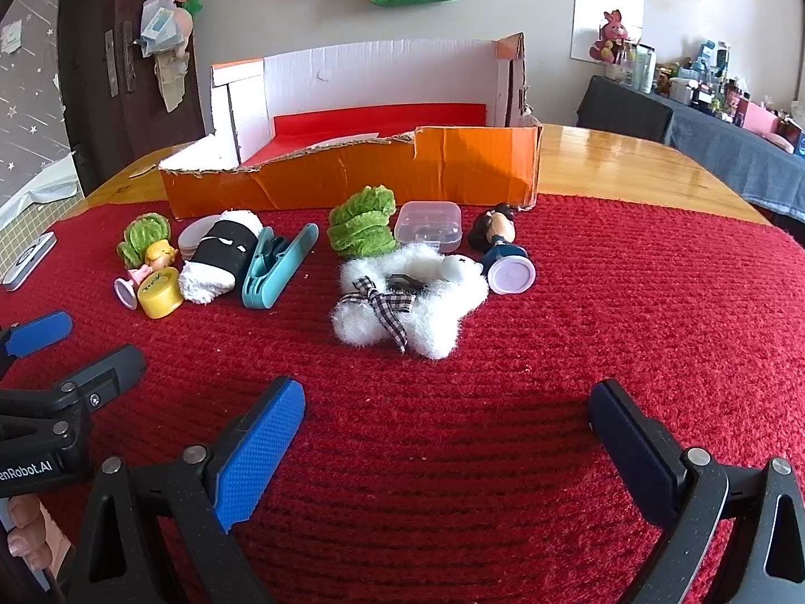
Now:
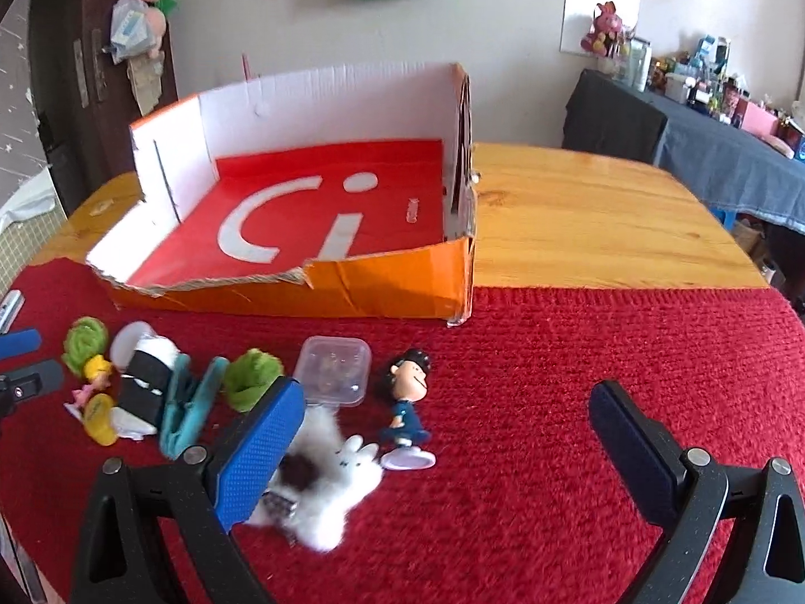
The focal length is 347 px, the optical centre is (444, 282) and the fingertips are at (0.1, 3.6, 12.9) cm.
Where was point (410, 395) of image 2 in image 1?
[504, 233]
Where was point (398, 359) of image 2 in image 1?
[490, 210]
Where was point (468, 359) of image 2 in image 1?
[540, 229]
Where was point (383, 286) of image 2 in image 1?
[472, 161]
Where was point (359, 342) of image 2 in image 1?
[450, 206]
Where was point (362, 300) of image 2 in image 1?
[450, 180]
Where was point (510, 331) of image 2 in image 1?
[568, 216]
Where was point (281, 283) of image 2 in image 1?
[393, 145]
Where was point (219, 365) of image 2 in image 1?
[312, 229]
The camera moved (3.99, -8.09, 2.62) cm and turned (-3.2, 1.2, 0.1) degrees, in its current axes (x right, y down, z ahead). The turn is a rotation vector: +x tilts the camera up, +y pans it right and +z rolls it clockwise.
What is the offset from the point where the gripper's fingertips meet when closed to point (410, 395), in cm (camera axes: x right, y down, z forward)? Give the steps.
Same point in image 1: (504, 233)
Lens distortion: small
With the camera's turn undone = (504, 233) rotated by (3.2, -1.2, -0.1) degrees = (497, 213)
Disparity in y = 213 − 395 = -182 px
Pixels from centre = 213 − 282 = -69 px
Depth = (focal length × move down − pixels from centre × move ahead) ÷ disparity = (347 × (-8.09) − (-69) × 2.62) ÷ (-182) = (-2807.23 − (-180.78)) ÷ (-182) = -2626.45 ÷ (-182) = 14.4 cm
Right of the camera ≈ -1.5 cm
Down from the camera ≈ 4.9 cm
From the fingertips = (right, down, depth) − fingertips = (-1.5, 4.9, 14.4) − (0.1, 3.6, 12.9) = (-1.6, 1.3, 1.5) cm
Between the fingers? maybe
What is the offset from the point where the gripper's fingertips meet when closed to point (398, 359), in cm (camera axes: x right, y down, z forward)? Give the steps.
Same point in image 1: (490, 210)
Lens distortion: small
With the camera's turn undone = (490, 210) rotated by (3.2, -1.2, -0.1) degrees = (483, 190)
Disparity in y = 190 − 359 = -169 px
Pixels from centre = 190 − 282 = -92 px
Depth = (focal length × move down − pixels from centre × move ahead) ÷ disparity = (347 × (-8.09) − (-92) × 2.62) ÷ (-169) = (-2807.23 − (-241.04)) ÷ (-169) = -2566.19 ÷ (-169) = 15.2 cm
Right of the camera = (x − centre x) × depth ÷ focal length = (398 − 444) × 15.2 ÷ 347 = -2.0 cm
Down from the camera = (y − centre y) × depth ÷ focal length = (359 − 282) × 15.2 ÷ 347 = 3.4 cm
From the fingertips = (right, down, depth) − fingertips = (-2.0, 3.4, 15.2) − (0.1, 3.6, 12.9) = (-2.1, -0.2, 2.3) cm
Between the fingers? no
